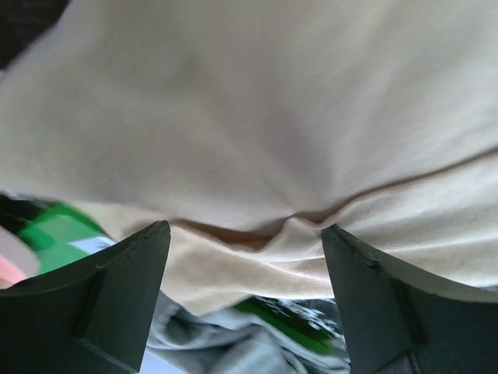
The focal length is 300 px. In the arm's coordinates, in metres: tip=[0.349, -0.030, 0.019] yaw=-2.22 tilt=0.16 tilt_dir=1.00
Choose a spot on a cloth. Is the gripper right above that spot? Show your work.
Cloth: at (258, 124)
Where the gripper would land: (247, 221)
Gap right in the image: about 0.003 m
Gap up in the image: about 0.054 m
Image right, in the arm's axes = (cos(yaw), sin(yaw)) = (cos(-2.22), sin(-2.22)) = (-0.605, -0.797)
Image up, in the arm's axes = (-sin(yaw), cos(yaw)) = (0.797, -0.605)
Move = gap right * image right + gap up * image up = 0.003 * (-0.605, -0.797) + 0.054 * (0.797, -0.605) = (0.041, -0.035) m
New position = tip + move = (0.349, -0.030) + (0.041, -0.035) = (0.390, -0.065) m
Distance to move = sqrt(0.041^2 + (-0.035)^2) = 0.054 m
Lined up (within 0.02 m)? 0.054 >= 0.02, so no
